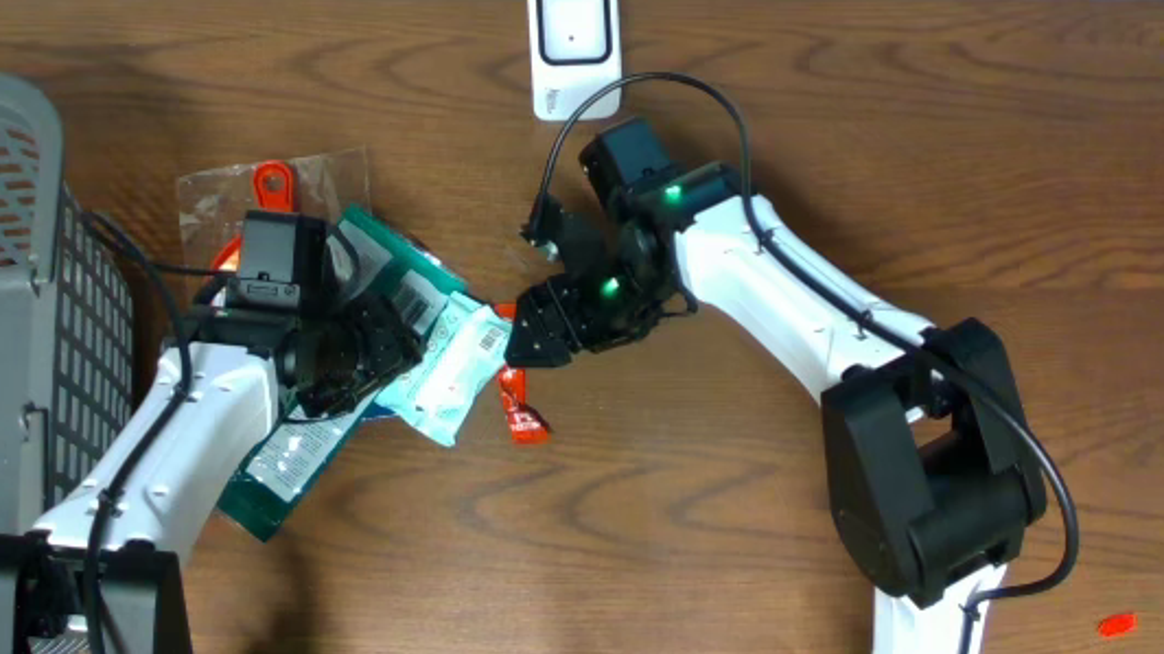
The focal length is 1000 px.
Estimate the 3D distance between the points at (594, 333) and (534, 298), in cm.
5.5
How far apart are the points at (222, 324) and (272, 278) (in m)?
0.064
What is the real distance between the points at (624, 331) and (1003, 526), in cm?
35.5
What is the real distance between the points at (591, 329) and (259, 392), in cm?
29.0
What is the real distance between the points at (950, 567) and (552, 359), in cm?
35.6
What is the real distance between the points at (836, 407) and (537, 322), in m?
0.341
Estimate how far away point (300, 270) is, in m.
0.694
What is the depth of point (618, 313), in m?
0.777
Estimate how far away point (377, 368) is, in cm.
77.8
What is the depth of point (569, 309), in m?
0.782
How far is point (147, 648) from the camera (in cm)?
42.5
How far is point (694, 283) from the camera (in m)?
0.644
